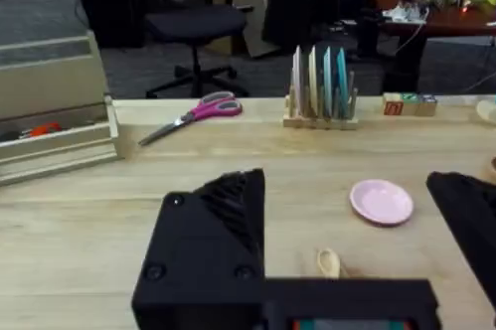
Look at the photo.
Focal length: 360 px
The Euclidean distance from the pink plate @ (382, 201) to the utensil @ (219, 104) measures 33 centimetres.
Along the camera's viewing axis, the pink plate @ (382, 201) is 48 centimetres out.
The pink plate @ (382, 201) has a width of 8 centimetres.
